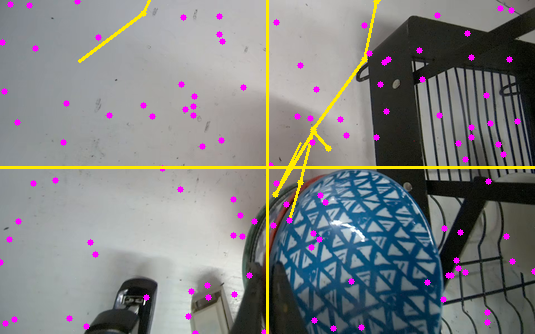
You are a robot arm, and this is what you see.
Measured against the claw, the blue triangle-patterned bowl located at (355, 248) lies right.
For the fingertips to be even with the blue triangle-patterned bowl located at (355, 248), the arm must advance 0.03 metres.
